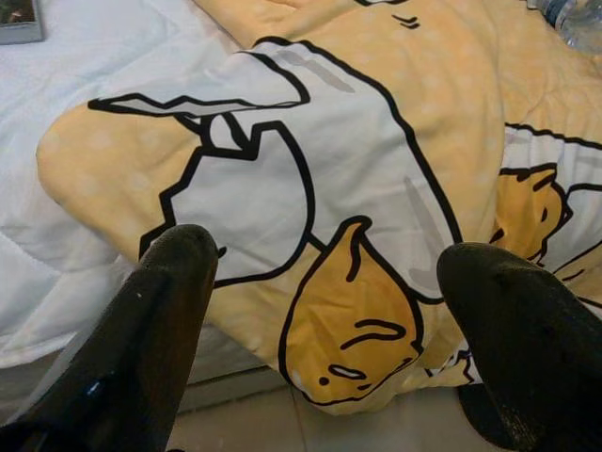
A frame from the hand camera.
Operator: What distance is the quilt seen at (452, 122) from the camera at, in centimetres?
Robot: 26.4
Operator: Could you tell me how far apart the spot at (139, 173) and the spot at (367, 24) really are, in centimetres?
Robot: 20.6
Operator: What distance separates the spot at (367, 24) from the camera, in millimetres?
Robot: 295
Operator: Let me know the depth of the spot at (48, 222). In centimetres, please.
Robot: 23.3
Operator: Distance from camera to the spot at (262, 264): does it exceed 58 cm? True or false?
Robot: false
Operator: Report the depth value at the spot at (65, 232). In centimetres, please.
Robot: 23.5
